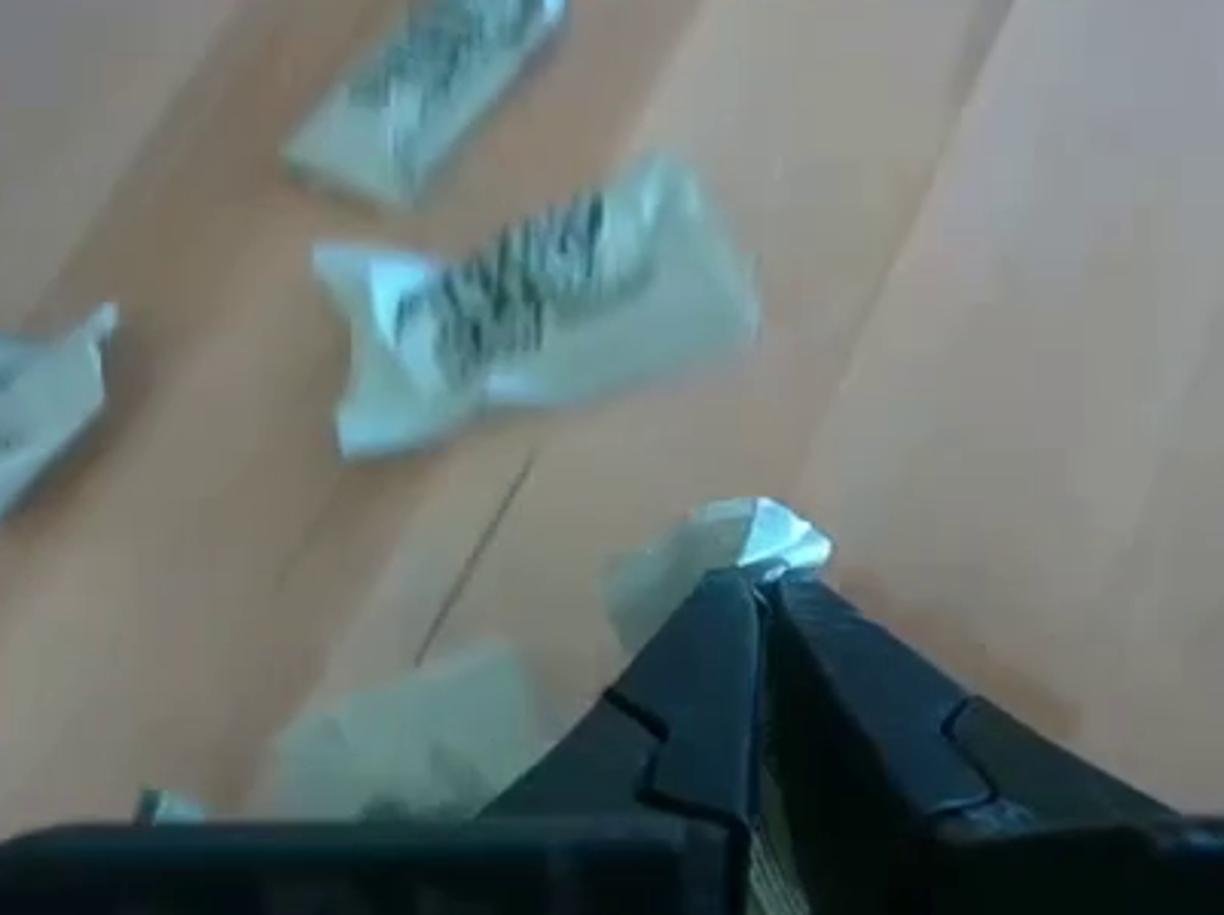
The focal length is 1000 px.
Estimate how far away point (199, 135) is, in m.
0.162
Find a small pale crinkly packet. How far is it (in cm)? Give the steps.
Position in the image: (383, 129)
Opposite edges: (401, 27), (496, 98)
Apparent size = sqrt((496 - 401)^2 + (98 - 27)^2) = 119 px
Physical size ≈ 1.7 cm
Depth = focal length * physical size / apparent size = 1000 * 1.7 / 119 = 14.3 cm
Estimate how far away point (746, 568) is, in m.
0.110
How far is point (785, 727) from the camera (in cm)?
9.1
